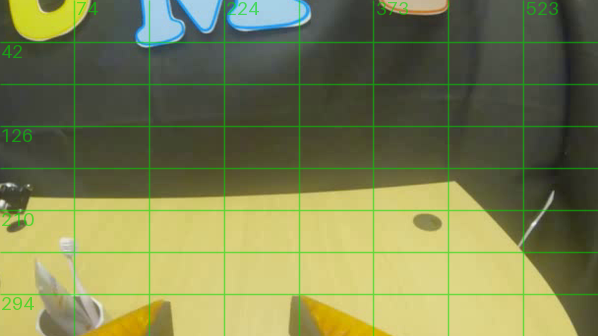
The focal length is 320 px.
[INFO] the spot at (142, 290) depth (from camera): 36.9 centimetres
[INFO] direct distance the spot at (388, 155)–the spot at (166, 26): 55.2 centimetres
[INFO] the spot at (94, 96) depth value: 61.1 centimetres
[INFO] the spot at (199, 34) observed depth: 55.5 centimetres
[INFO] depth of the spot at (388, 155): 64.7 centimetres
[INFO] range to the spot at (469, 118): 58.6 centimetres
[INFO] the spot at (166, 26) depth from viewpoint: 55.2 centimetres
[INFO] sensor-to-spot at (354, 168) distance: 66.3 centimetres
